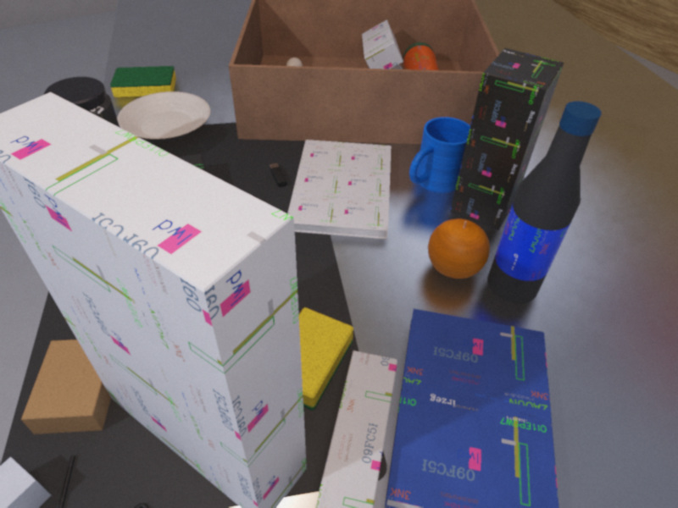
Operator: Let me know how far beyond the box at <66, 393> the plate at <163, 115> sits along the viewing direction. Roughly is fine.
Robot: Something like 384 mm.
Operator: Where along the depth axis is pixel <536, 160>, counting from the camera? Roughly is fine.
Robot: About 792 mm from the camera.
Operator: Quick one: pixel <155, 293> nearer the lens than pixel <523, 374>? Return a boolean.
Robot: true
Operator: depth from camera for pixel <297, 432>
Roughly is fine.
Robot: Its depth is about 387 mm.
